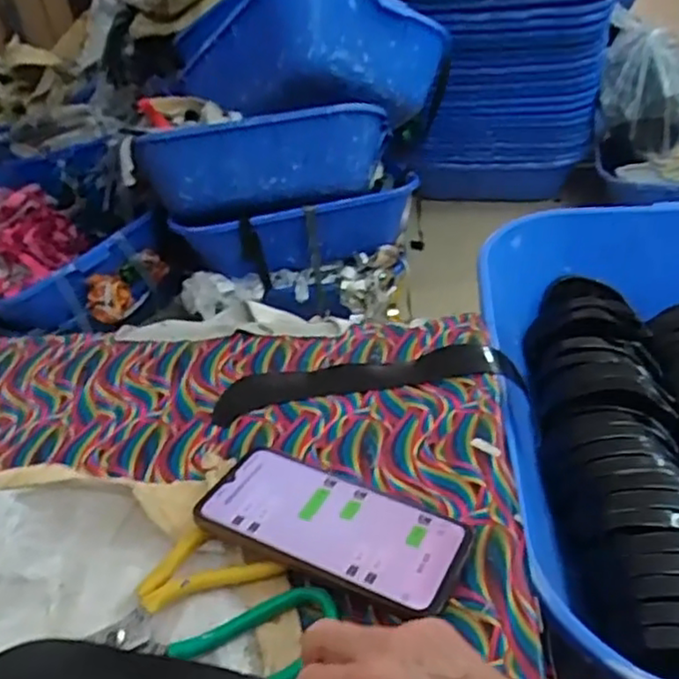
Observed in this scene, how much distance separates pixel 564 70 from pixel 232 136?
1.13 meters

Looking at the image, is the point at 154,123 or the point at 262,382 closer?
the point at 262,382

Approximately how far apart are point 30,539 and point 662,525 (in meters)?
0.48

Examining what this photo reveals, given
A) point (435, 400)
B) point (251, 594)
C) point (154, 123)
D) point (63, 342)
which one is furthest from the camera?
point (154, 123)

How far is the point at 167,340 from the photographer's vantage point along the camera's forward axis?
24.18 inches

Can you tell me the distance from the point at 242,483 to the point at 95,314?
139.6cm

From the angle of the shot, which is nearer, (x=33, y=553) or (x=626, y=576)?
(x=33, y=553)

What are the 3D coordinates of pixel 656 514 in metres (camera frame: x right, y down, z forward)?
(0.271, 0.150, 0.561)

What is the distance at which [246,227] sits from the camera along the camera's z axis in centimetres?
160.2

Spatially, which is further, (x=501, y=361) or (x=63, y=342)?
(x=63, y=342)

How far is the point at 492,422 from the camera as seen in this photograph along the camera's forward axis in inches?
19.42

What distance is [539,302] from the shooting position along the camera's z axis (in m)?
0.84

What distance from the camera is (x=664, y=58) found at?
231.1 centimetres

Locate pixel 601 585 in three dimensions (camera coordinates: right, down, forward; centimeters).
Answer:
(20.8, 19.6, 52.2)

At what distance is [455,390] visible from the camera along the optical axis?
0.53m

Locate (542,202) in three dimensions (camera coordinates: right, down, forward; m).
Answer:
(0.720, -0.484, 2.403)

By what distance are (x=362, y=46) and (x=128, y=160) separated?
612mm

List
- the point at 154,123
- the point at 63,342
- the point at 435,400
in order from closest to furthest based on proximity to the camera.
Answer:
the point at 435,400 < the point at 63,342 < the point at 154,123

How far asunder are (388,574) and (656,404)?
0.41 meters

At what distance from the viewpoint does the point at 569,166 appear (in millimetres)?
2289

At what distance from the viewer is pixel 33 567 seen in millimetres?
412

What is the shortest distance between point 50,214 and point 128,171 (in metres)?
0.35

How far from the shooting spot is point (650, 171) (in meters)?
2.09
